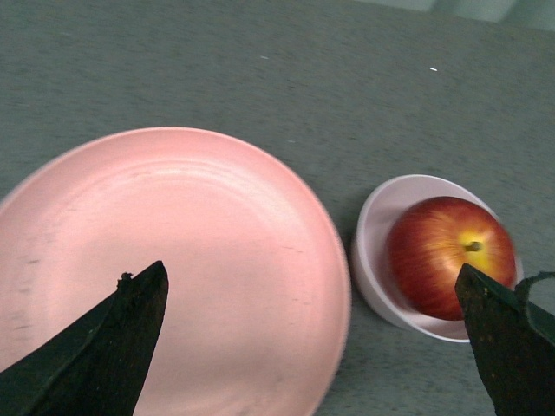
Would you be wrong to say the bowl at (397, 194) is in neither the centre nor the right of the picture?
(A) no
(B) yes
(B)
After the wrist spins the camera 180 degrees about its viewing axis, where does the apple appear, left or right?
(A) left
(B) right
(A)
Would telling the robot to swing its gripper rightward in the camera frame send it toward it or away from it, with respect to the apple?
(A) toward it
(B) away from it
(A)
